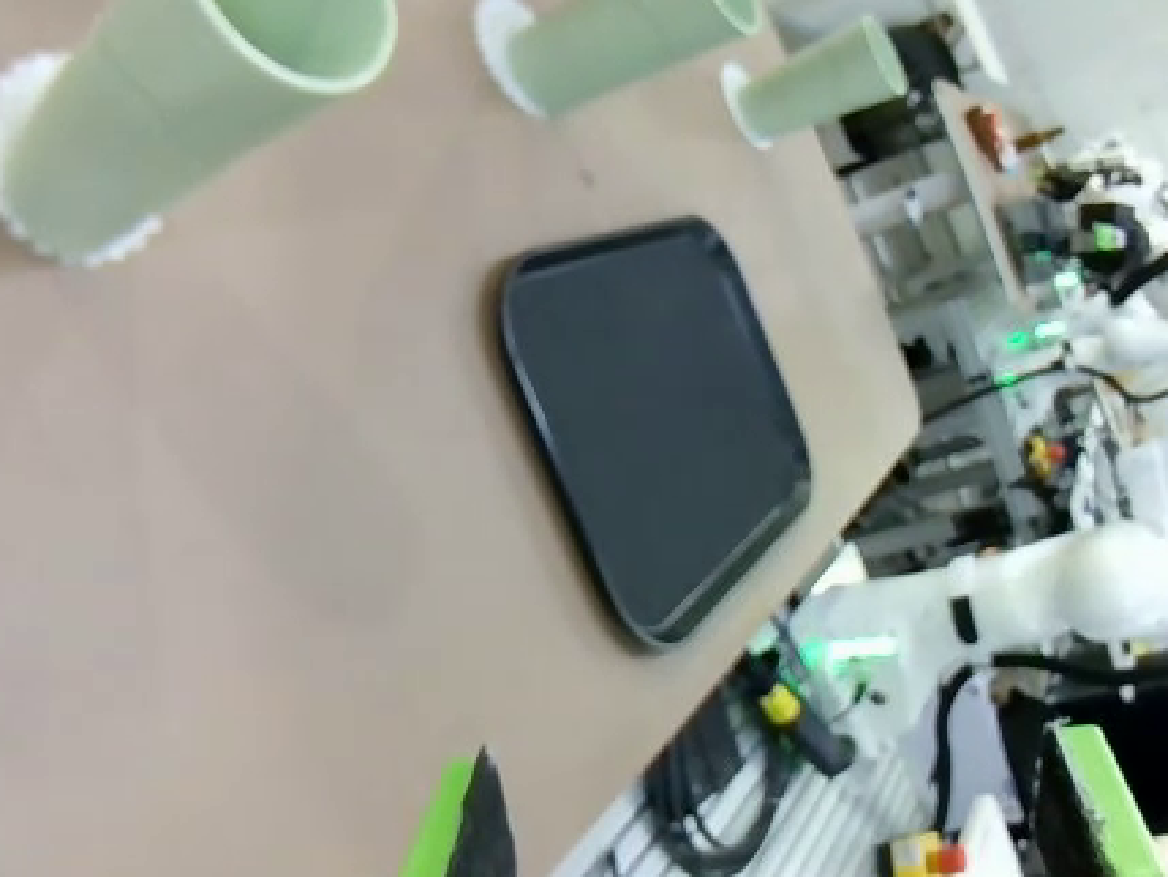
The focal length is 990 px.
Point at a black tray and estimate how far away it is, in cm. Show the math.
Pixel: (643, 374)
Edges: (594, 242), (727, 590)
Size in the image = √((727 − 594)² + (590 − 242)²) = 373 px
Physical size ≈ 26.1 cm
Depth = focal length × physical size / size in the image = 990 × 26.1 / 373 = 69.3 cm
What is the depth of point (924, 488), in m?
2.823
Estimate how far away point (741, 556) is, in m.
0.728
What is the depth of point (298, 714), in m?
0.379
